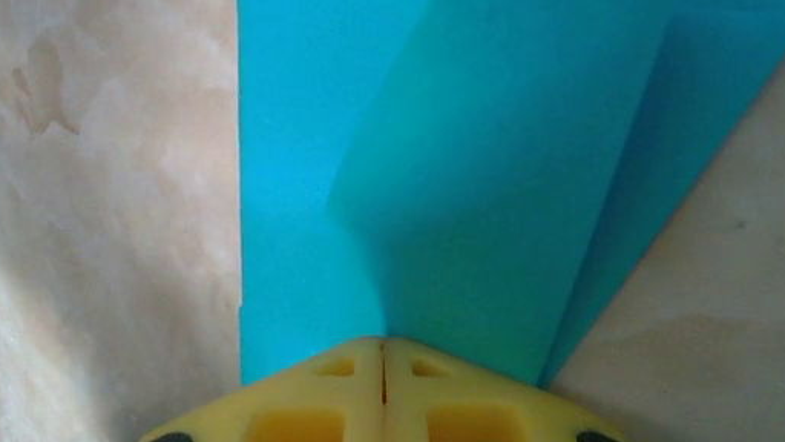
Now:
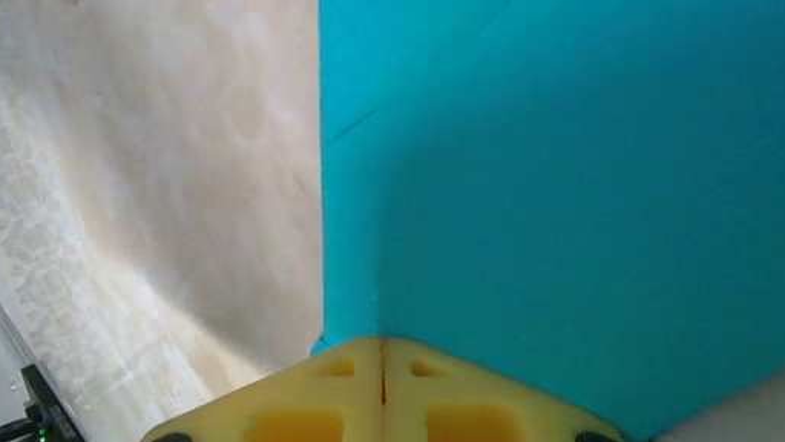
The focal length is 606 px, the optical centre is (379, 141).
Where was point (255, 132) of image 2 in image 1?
[194, 263]
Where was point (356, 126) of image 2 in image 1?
[272, 272]
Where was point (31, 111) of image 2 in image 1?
out of view
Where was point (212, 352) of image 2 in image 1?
out of view
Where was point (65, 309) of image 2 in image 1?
out of view
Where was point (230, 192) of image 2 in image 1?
[171, 308]
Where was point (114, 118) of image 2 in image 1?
[67, 233]
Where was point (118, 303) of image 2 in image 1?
[51, 400]
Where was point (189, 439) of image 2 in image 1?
on the gripper
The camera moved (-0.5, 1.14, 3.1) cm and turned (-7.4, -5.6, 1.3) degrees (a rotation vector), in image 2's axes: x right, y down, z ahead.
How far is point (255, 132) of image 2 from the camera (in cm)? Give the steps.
Match in image 1: (194, 263)
Lens distortion: small
Without the rotation = (194, 263) rotated by (7.4, 5.6, -1.3) degrees = (262, 185)
Shift in y = 185 - 132 = 53 px
Pixels from centre = 185 - 141 = 44 px
Depth = (focal length · move down - pixels from centre · move ahead) / shift = (606 · 1.14 - 44 · 3.1) / 53 = (690.84 - 136.4) / 53 = 554.44 / 53 = 10.5 cm
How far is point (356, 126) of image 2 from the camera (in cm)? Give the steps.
Match in image 1: (272, 272)
Lens distortion: small
Without the rotation = (272, 272) rotated by (7.4, 5.6, -1.3) degrees = (336, 192)
Shift in y = 192 - 126 = 66 px
Pixels from centre = 192 - 141 = 51 px
Depth = (focal length · move down - pixels from centre · move ahead) / shift = (606 · 1.14 - 51 · 3.1) / 66 = (690.84 - 158.1) / 66 = 532.74 / 66 = 8.1 cm
